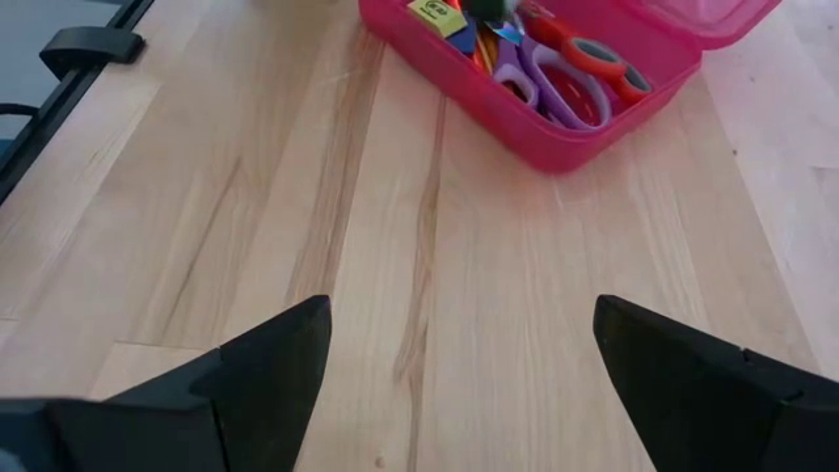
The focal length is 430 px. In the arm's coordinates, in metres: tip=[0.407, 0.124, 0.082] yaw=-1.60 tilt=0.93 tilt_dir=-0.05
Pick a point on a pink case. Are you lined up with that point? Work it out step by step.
Pink case: pixel (660, 32)
Where the gripper would land if lowered vertically: (440, 390)
Error right in the picture: about 0.150 m
Error up in the picture: about 0.222 m
Picture right, in the arm's axes = (cos(yaw), sin(yaw)) = (cos(-1.60), sin(-1.60)) = (-0.029, -1.000)
Picture up, in the arm's axes = (-sin(yaw), cos(yaw)) = (1.000, -0.029)
Move = error right * picture right + error up * picture up = 0.150 * (-0.029, -1.000) + 0.222 * (1.000, -0.029) = (0.218, -0.156) m
Target = tip + move = (0.407, 0.124) + (0.218, -0.156) = (0.625, -0.032) m
Length of the move = sqrt(0.218^2 + (-0.156)^2) = 0.268 m
Lined up (within 0.02 m)? 0.268 >= 0.02, so no
